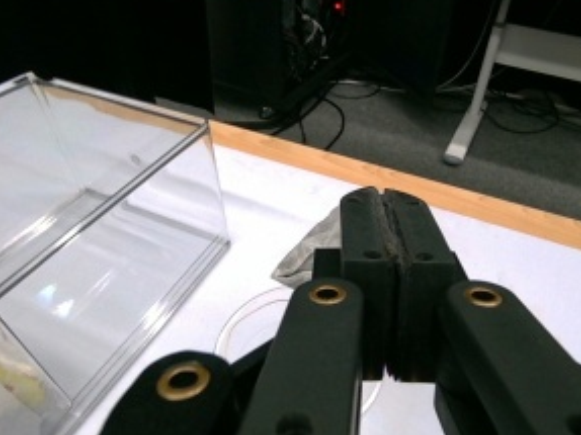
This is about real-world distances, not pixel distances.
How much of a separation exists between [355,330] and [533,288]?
0.306 meters

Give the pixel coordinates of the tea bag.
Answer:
(304, 247)

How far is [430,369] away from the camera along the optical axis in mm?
80

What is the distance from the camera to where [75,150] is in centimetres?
36.9

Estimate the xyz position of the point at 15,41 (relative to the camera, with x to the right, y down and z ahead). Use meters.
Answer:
(-0.706, -0.457, 1.220)

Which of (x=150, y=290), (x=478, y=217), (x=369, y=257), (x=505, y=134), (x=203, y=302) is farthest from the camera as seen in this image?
(x=505, y=134)

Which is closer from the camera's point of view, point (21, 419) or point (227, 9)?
point (21, 419)

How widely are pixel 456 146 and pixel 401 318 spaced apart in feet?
5.328

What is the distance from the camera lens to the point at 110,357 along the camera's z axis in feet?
0.916

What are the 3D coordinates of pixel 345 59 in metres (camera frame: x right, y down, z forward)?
(0.243, -0.695, 1.909)

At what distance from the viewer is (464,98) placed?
191.4 cm

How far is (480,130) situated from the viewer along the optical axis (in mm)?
1721

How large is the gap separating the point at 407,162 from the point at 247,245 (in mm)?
1311

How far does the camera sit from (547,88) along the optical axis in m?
1.882

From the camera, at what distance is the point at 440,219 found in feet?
1.211

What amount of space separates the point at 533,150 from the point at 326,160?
146.9cm

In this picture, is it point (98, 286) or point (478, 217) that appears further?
point (478, 217)

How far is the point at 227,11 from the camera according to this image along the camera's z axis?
4.759 ft
